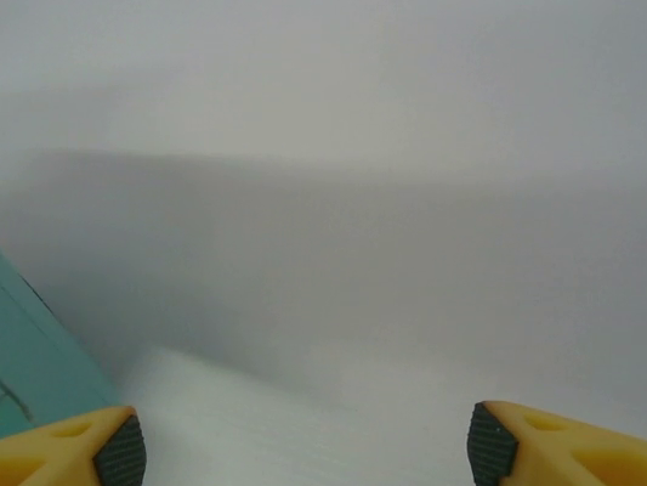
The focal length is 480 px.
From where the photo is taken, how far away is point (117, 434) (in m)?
0.081

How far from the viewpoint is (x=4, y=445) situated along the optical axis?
0.071 metres

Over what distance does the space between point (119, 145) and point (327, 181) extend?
0.167 m

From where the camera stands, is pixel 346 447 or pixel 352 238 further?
pixel 352 238

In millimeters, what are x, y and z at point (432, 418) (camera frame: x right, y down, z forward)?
(47, 76, 206)

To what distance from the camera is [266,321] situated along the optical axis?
0.813 ft

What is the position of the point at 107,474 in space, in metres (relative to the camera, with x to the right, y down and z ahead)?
(-0.036, 0.039, 0.077)

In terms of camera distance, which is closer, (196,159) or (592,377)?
(592,377)

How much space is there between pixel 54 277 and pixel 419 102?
260 mm

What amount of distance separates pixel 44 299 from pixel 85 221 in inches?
2.30

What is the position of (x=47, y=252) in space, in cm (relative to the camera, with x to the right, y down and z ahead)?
(-19.2, 0.6, 32.1)

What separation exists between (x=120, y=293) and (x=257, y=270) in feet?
0.310

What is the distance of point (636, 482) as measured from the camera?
0.071m

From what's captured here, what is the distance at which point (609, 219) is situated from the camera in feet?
0.688

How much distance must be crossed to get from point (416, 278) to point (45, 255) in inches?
10.06

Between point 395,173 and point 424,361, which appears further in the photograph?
point 395,173

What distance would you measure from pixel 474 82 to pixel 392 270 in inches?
4.37

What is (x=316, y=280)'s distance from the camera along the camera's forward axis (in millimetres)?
247

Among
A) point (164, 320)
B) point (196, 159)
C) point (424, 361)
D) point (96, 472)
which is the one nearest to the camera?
point (96, 472)

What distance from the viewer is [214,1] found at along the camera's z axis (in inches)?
13.89

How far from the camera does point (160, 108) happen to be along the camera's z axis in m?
0.332

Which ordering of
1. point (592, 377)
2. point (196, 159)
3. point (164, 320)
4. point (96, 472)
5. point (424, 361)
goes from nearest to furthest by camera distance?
1. point (96, 472)
2. point (592, 377)
3. point (424, 361)
4. point (164, 320)
5. point (196, 159)

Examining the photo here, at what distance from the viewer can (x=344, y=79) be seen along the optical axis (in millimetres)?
285
